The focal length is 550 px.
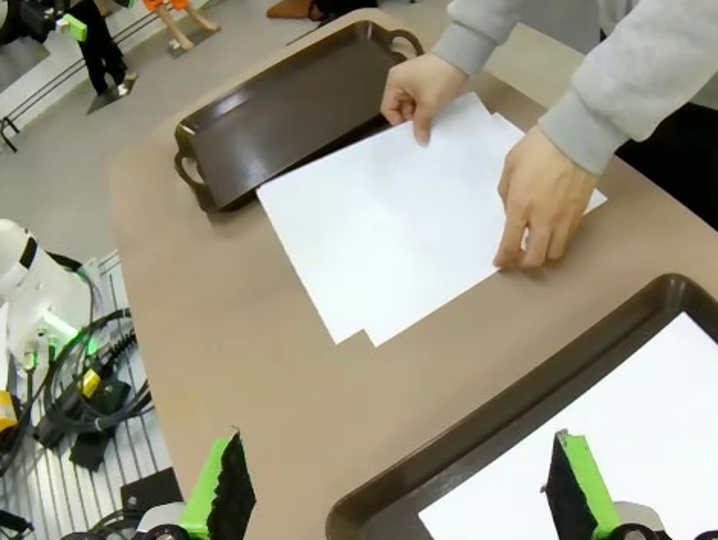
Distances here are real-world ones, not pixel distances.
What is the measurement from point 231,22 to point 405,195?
11.330ft

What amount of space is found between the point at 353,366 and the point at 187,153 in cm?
49.5

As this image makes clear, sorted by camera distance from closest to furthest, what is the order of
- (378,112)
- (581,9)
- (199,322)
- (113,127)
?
(199,322), (378,112), (581,9), (113,127)

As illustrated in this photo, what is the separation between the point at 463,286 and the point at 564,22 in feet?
7.520

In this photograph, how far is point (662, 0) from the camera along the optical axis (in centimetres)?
35.7

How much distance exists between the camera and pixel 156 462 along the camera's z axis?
711 millimetres

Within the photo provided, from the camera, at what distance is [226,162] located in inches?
31.93

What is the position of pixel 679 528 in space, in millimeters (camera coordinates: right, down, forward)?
(241, 197, 337)

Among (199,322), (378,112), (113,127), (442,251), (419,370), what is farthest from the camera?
(113,127)

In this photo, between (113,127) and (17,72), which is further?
(17,72)

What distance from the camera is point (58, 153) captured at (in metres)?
3.219

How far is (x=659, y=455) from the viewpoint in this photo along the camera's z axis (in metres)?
0.379

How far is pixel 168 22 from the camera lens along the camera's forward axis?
338.5 centimetres

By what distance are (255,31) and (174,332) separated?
310.0 cm

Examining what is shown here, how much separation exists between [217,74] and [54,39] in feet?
5.767

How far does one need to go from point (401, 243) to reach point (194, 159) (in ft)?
1.351

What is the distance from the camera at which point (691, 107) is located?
0.603m

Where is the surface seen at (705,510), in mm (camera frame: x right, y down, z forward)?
(265, 186, 338)

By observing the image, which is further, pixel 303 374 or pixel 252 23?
pixel 252 23

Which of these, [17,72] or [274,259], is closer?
[274,259]

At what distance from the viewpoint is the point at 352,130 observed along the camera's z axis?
2.376 feet

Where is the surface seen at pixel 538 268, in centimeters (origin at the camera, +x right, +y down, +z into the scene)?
(17.9, -0.2, 53.1)

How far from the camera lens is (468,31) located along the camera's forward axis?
1.911 ft
